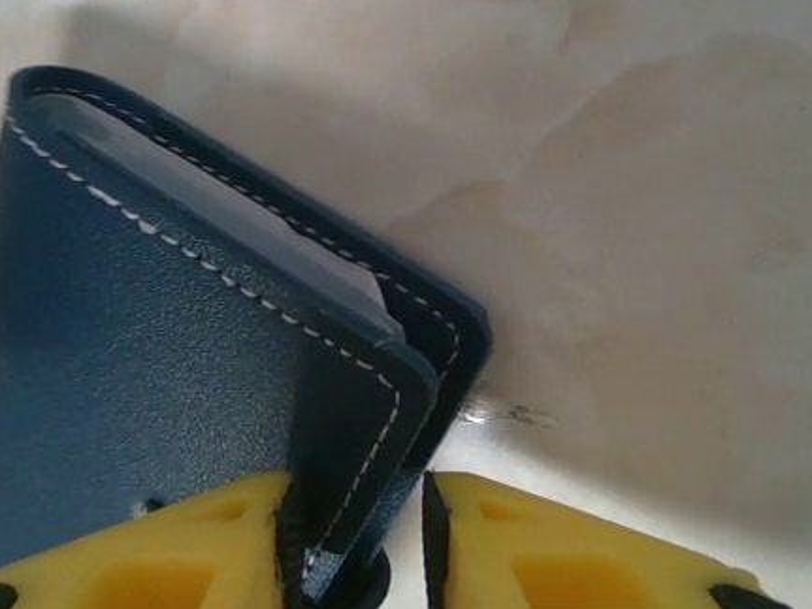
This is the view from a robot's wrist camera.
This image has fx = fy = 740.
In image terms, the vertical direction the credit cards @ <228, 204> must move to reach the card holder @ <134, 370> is down.
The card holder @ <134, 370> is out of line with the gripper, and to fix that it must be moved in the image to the right.
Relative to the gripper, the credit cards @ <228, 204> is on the left.
